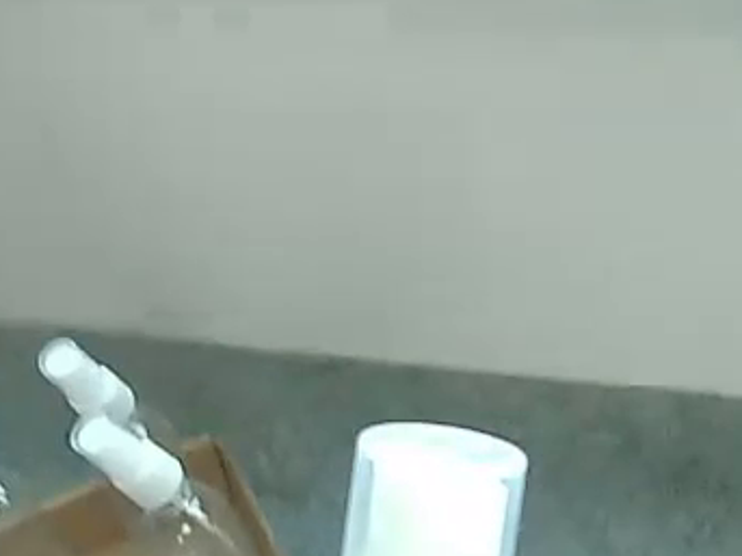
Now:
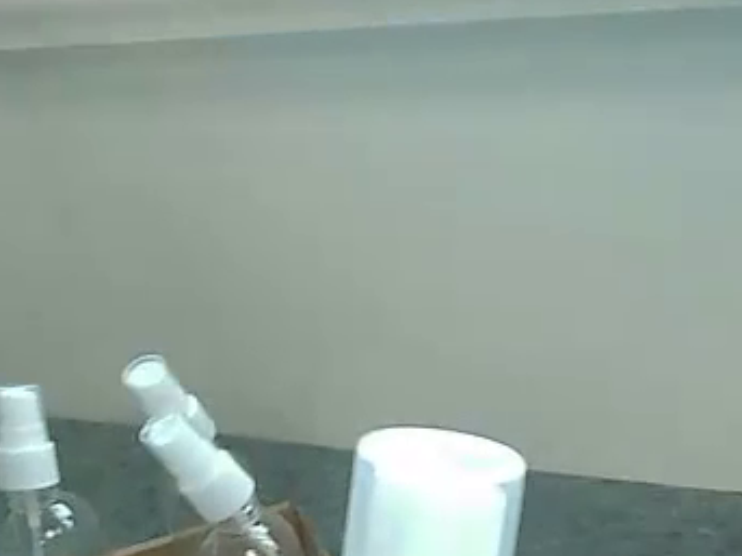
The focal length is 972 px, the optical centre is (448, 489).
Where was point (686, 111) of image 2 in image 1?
[565, 49]
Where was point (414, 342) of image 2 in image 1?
[309, 257]
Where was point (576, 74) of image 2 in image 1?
[453, 8]
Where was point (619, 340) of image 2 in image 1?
[510, 258]
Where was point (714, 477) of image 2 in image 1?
[603, 375]
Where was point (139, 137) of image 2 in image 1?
out of view
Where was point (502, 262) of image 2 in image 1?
[392, 185]
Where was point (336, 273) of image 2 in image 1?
[223, 191]
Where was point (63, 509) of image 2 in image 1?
out of view
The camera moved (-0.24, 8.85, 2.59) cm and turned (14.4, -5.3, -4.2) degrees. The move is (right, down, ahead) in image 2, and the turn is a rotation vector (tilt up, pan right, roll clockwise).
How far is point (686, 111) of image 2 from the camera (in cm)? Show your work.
Same point in image 1: (565, 49)
Lens distortion: small
Without the rotation = (565, 49) rotated by (-14.4, 5.3, 4.2) degrees = (667, 326)
Parallax in y = 326 - 111 = 215 px
Pixels from centre = 326 - 489 = -163 px
Depth = (focal length * move down - pixels from centre * move ahead) / parallax = (972 * 8.85 - (-163) * 2.59) / 215 = (8602.2 - (-422.17)) / 215 = 9024.37 / 215 = 42.0 cm
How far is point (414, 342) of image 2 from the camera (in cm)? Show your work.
Same point in image 1: (309, 257)
Lens distortion: small
Without the rotation = (309, 257) rotated by (-14.4, 5.3, 4.2) degrees = (411, 500)
Parallax in y = 500 - 342 = 158 px
Pixels from centre = 500 - 489 = 11 px
Depth = (focal length * move down - pixels from centre * move ahead) / parallax = (972 * 8.85 - 11 * 2.59) / 158 = (8602.2 - 28.49) / 158 = 8573.71 / 158 = 54.3 cm
